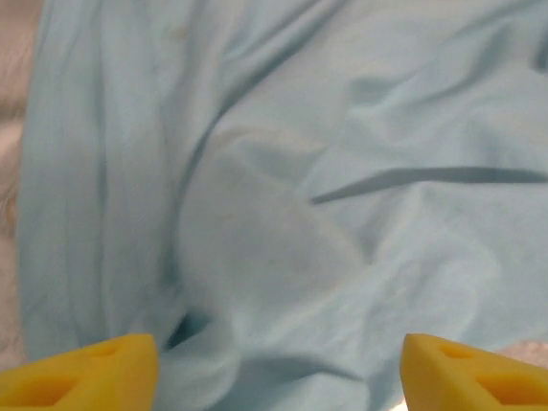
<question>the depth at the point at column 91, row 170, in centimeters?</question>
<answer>18 centimeters.</answer>
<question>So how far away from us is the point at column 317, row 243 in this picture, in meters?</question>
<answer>0.20 meters.</answer>
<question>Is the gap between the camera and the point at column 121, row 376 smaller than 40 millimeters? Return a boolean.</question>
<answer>False</answer>
